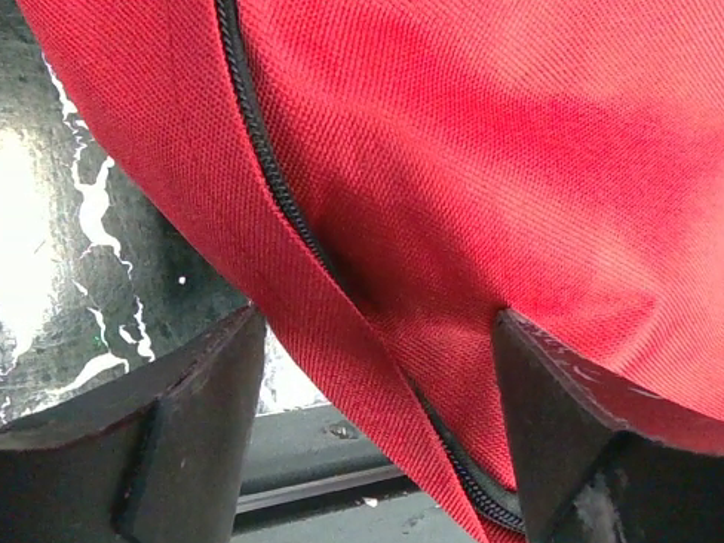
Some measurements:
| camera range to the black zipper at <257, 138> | 11.5 centimetres. |
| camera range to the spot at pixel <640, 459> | 6.6 centimetres. |
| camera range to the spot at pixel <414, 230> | 13.7 centimetres. |
